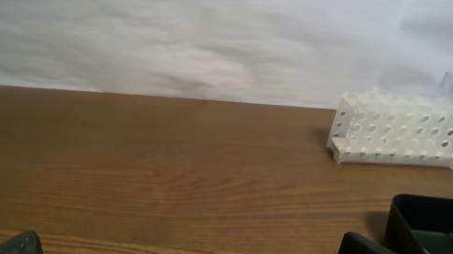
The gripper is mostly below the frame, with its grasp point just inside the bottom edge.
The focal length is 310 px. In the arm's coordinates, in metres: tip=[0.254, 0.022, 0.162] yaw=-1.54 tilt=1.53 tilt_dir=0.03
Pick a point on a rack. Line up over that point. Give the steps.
Rack: at (404, 129)
Going straight down, the gripper lands: below the picture
Error right in the picture ≈ 0.285 m
Error up in the picture ≈ 0.326 m
Picture right, in the arm's axes = (cos(yaw), sin(yaw)) = (cos(-1.54), sin(-1.54)) = (0.031, -1.000)
Picture up, in the arm's axes = (-sin(yaw), cos(yaw)) = (1.000, 0.031)
Move = error right × picture right + error up × picture up = 0.285 × (0.031, -1.000) + 0.326 × (1.000, 0.031) = (0.335, -0.275) m
Target = tip + move = (0.254, 0.022) + (0.335, -0.275) = (0.589, -0.253) m
Distance to move = √(0.335² + (-0.275)²) = 0.433 m
Lined up before the move (within 0.02 m)? 0.433 ≥ 0.02, so no
